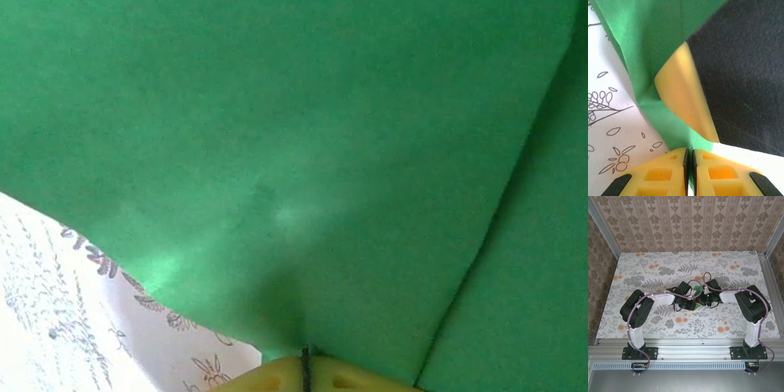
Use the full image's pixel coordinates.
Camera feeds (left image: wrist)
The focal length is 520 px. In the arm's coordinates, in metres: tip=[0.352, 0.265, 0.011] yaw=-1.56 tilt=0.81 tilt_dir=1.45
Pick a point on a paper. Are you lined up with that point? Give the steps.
Paper: pixel (272, 66)
Where the gripper would land if lowered vertically: (316, 375)
Gap right in the image ≈ 0.007 m (as if seen from straight overhead; perspective puts the point's pixel left of the landing spot)
Gap up in the image ≈ 0.058 m
Image right, in the arm's axes = (cos(yaw), sin(yaw)) = (cos(-1.56), sin(-1.56)) = (0.011, -1.000)
Image up, in the arm's axes = (-sin(yaw), cos(yaw)) = (1.000, 0.011)
Move = gap right × image right + gap up × image up = 0.007 × (0.011, -1.000) + 0.058 × (1.000, 0.011) = (0.058, -0.006) m
Goal = tip + move = (0.352, 0.265) + (0.058, -0.006) = (0.410, 0.259) m
Length of the move = √(0.058² + (-0.006)²) = 0.058 m
Lined up (within 0.02 m)? 0.058 ≥ 0.02, so no
